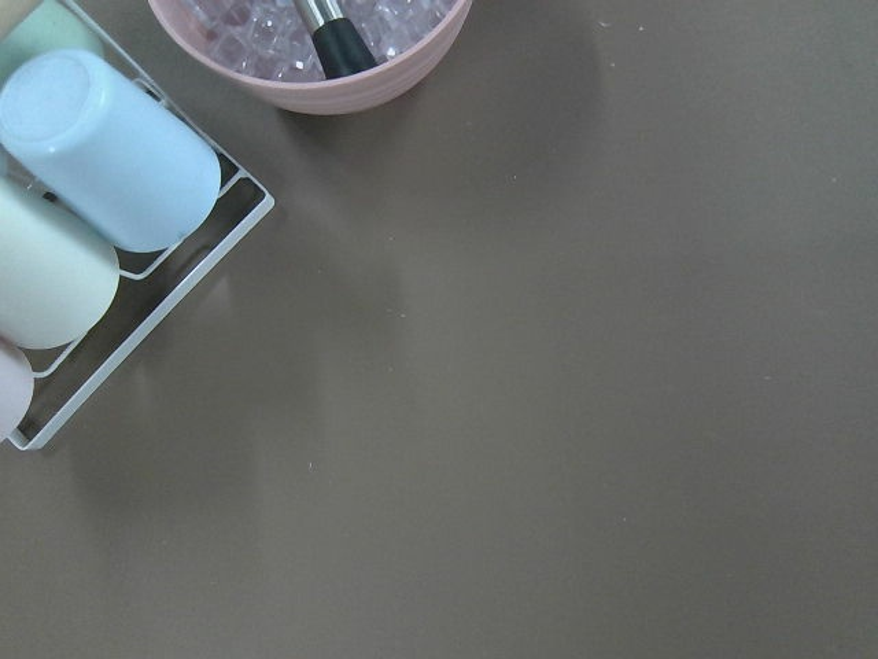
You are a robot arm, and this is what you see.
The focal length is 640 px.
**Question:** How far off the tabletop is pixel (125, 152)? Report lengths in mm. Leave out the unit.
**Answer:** 133

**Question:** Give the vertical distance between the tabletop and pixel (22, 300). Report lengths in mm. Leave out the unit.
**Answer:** 115

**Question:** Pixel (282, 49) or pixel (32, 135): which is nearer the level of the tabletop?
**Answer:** pixel (282, 49)

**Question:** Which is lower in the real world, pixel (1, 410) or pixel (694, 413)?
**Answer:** pixel (694, 413)

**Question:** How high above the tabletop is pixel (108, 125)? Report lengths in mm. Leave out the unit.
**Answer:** 147

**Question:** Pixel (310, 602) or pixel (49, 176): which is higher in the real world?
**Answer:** pixel (49, 176)

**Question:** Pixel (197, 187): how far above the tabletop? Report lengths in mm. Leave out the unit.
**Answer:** 93

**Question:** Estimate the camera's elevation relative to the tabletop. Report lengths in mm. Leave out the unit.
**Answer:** 397

